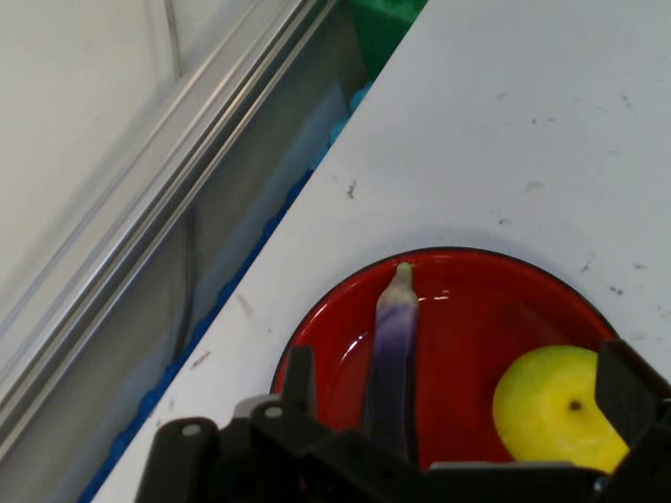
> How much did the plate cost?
The photo can't tell that.
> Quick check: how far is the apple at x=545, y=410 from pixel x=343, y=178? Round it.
About 26 cm.
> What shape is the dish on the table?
The dish is round.
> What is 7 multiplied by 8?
It is 56.
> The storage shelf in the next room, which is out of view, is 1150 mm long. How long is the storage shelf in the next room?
The storage shelf is 1150 mm long.
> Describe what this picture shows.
A black gripper is over a red plate holding a purple eggplant and a round yellow-green fruit, on a white surface with dark marks.
